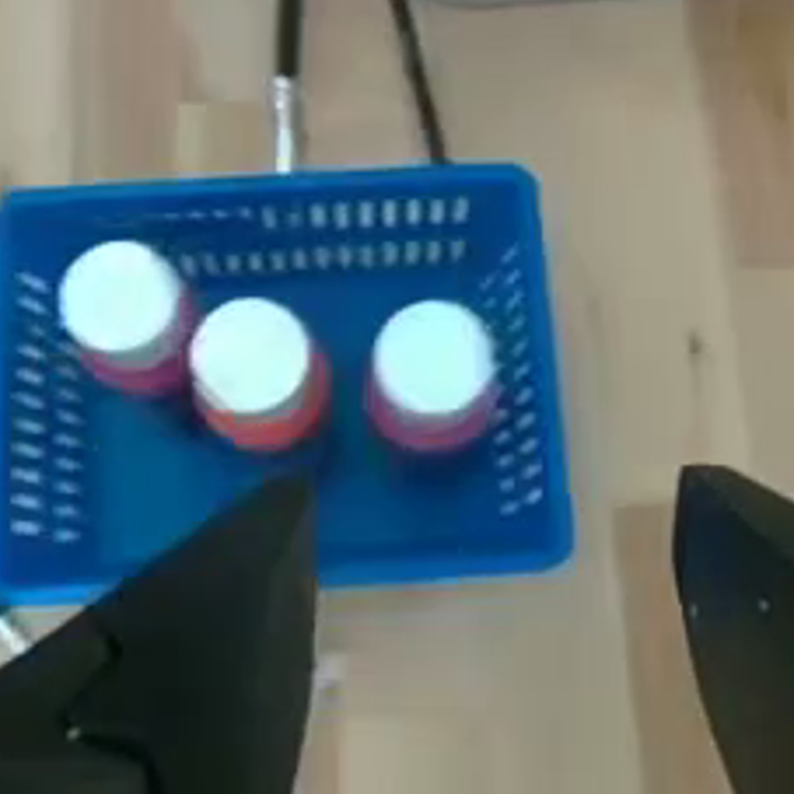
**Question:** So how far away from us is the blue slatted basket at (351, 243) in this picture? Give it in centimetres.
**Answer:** 35.0 centimetres

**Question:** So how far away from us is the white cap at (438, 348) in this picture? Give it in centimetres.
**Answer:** 26.1 centimetres

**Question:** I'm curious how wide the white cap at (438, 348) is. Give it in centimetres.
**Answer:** 2.8 centimetres

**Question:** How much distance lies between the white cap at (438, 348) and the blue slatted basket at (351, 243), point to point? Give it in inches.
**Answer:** 3.8 inches

